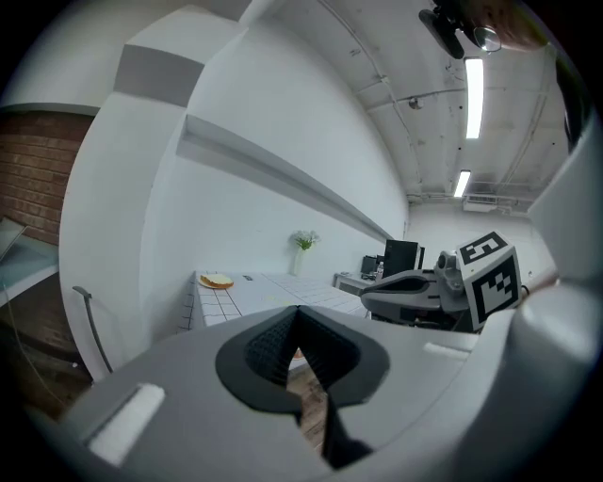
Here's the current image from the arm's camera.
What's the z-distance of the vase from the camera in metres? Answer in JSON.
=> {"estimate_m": 0.929}
